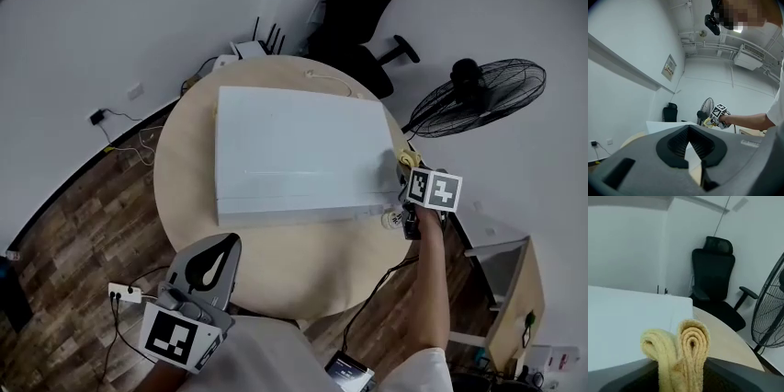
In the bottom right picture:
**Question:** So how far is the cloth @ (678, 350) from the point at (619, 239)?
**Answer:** 111.2 centimetres

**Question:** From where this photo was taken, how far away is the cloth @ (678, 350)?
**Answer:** 8.1 centimetres

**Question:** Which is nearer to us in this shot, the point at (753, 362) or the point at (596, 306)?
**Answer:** the point at (596, 306)

